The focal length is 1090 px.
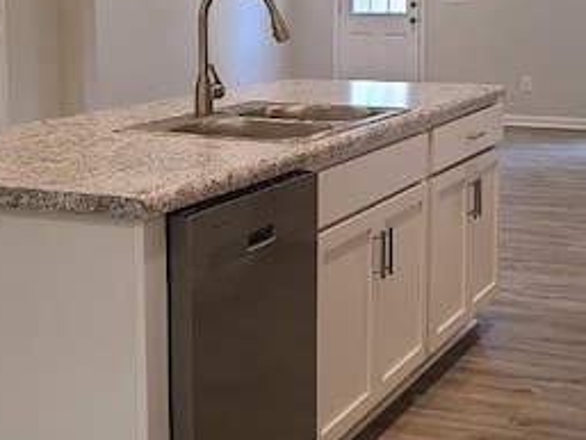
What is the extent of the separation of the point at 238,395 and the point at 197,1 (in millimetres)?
6457

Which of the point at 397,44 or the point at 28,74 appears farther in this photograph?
the point at 397,44

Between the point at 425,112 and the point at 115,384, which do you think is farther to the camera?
the point at 425,112

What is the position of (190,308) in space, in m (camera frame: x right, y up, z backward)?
(-0.18, -0.15, -1.93)

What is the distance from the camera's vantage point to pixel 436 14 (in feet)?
30.4

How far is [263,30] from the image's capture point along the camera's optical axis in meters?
9.36

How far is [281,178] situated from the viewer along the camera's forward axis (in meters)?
2.25

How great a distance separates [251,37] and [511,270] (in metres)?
4.88

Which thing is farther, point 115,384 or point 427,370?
point 427,370

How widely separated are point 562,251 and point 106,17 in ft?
11.7

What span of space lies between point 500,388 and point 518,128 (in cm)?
587

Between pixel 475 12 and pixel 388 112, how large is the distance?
648 cm

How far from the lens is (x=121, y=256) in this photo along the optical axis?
6.08 ft

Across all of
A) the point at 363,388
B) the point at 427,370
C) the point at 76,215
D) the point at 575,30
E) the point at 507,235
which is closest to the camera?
the point at 76,215

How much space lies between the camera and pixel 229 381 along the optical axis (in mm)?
2081

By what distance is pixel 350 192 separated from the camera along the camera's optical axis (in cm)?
257

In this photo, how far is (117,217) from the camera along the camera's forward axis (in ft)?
6.02

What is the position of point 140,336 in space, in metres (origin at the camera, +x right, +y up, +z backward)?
(-0.26, -0.20, -1.87)

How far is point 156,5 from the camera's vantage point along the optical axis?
7.63m

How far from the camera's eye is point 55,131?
8.35 feet

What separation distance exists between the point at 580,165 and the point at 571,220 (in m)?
1.67

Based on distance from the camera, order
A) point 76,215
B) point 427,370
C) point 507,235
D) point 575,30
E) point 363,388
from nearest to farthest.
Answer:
1. point 76,215
2. point 363,388
3. point 427,370
4. point 507,235
5. point 575,30

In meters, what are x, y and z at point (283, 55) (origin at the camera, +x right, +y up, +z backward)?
(-0.08, 1.49, -9.78)
